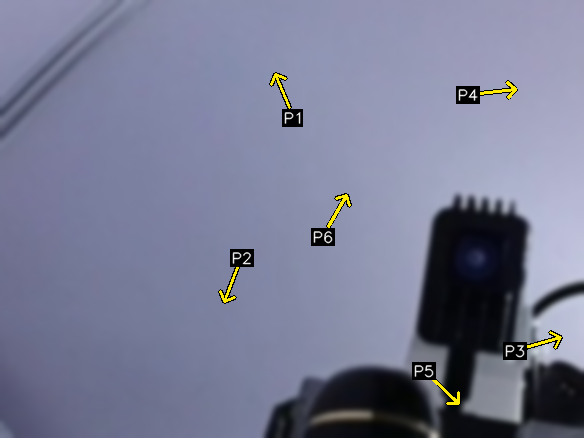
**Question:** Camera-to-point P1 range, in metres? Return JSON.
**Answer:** {"estimate_m": 0.78}

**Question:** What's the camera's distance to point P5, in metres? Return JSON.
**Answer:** {"estimate_m": 0.21}

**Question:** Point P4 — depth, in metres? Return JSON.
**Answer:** {"estimate_m": 0.74}

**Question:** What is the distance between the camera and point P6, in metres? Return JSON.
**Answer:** {"estimate_m": 0.74}

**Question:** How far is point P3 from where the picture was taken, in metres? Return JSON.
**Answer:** {"estimate_m": 0.68}

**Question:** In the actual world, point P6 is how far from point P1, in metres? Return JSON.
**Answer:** {"estimate_m": 0.18}

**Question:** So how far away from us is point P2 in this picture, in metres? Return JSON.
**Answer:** {"estimate_m": 0.73}

